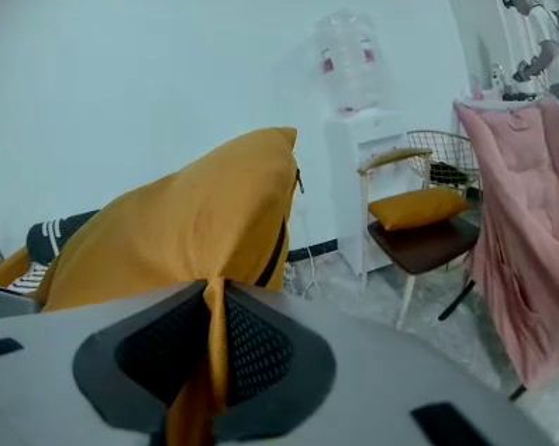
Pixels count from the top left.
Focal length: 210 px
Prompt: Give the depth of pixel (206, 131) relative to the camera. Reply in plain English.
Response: Along the camera's viewing axis, pixel (206, 131) is 962 millimeters out.

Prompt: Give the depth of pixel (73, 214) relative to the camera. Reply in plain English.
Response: Along the camera's viewing axis, pixel (73, 214) is 956 millimeters out.

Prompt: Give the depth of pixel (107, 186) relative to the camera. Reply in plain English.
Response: Along the camera's viewing axis, pixel (107, 186) is 945 millimeters out.

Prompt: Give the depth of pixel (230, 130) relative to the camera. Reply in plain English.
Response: Along the camera's viewing axis, pixel (230, 130) is 991 millimeters out.

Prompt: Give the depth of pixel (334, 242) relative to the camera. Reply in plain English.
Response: Along the camera's viewing axis, pixel (334, 242) is 1431 millimeters out.

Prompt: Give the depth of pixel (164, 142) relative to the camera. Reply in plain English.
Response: Along the camera's viewing axis, pixel (164, 142) is 930 millimeters out.

